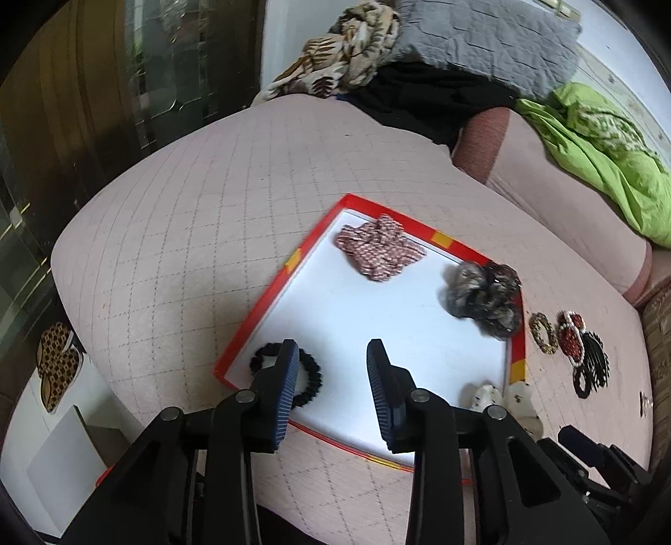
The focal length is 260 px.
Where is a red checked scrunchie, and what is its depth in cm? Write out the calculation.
Location: (377, 250)
Endpoints: (361, 225), (402, 271)
Span in pixels = √((402 - 361)² + (271 - 225)²) = 62 px
Real span ≈ 6.6 cm
Depth = focal length × real span / span in pixels = 260 × 6.6 / 62 = 27.7 cm
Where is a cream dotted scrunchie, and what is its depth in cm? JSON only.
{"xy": [487, 394], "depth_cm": 18.1}
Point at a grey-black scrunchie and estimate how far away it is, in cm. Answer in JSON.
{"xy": [484, 299], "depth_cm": 22.8}
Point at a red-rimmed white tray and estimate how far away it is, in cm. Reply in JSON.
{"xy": [268, 294], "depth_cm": 21.2}
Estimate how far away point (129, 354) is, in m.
0.19
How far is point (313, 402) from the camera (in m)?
0.19
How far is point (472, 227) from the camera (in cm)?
38.4
